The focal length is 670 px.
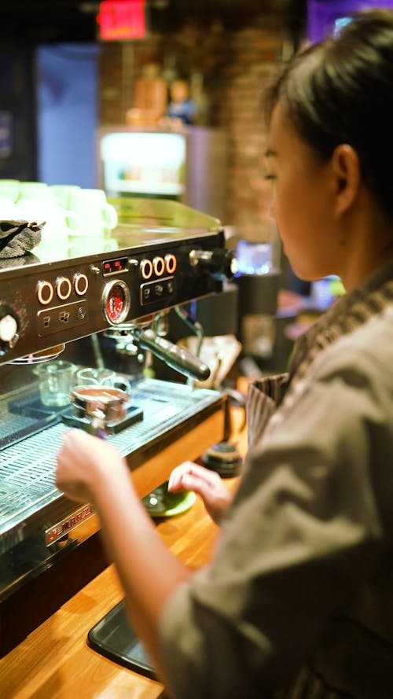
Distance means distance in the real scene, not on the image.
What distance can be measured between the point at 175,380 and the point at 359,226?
981mm

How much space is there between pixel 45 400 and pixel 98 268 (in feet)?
1.17

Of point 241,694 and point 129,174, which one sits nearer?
point 241,694

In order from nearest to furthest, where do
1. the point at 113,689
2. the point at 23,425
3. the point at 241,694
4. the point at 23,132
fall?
the point at 241,694
the point at 113,689
the point at 23,425
the point at 23,132

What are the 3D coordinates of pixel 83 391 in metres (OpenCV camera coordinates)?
(-0.21, 0.08, 1.25)

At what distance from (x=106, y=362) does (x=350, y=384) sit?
0.97 m

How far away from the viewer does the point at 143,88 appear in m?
5.02

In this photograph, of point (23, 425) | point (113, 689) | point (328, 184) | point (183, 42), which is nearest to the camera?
point (328, 184)

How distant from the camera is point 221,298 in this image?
63.4 inches

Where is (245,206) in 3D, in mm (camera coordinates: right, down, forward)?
(385, -1120, 5281)

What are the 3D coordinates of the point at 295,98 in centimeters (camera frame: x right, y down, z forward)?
(9, -23, 63)

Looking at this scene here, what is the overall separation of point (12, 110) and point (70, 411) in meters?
5.29

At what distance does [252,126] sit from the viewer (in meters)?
5.13

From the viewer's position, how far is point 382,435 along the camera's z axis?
0.53 metres

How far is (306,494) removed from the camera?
0.53 m

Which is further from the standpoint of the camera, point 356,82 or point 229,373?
point 229,373

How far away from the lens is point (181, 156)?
4.72 meters

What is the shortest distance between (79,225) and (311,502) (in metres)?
0.88

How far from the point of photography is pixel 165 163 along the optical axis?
487cm

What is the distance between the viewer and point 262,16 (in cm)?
486

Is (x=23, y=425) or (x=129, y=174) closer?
(x=23, y=425)

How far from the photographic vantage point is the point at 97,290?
1017mm

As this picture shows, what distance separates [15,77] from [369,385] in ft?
19.9
